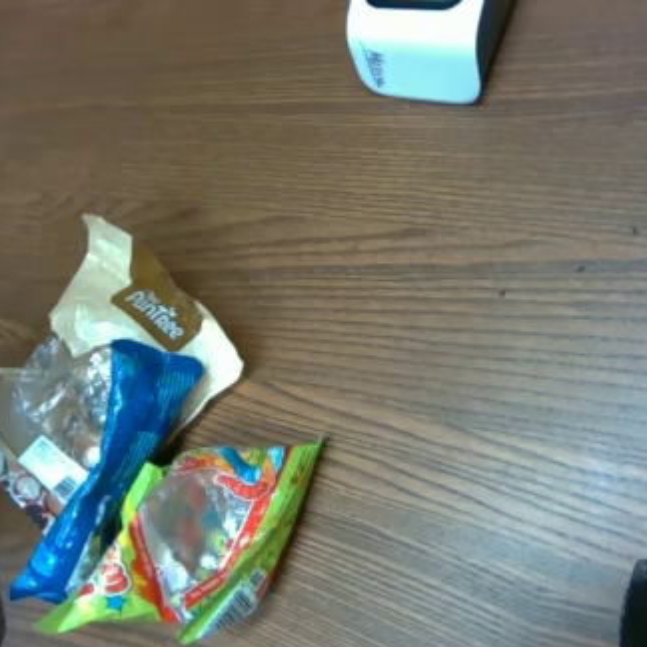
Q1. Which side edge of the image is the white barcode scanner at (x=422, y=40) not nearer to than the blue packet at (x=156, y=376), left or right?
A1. Left.

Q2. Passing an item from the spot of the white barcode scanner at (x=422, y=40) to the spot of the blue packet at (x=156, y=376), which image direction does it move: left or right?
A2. Left.

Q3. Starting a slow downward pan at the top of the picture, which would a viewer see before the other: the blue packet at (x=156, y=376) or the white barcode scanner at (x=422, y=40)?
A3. The white barcode scanner.

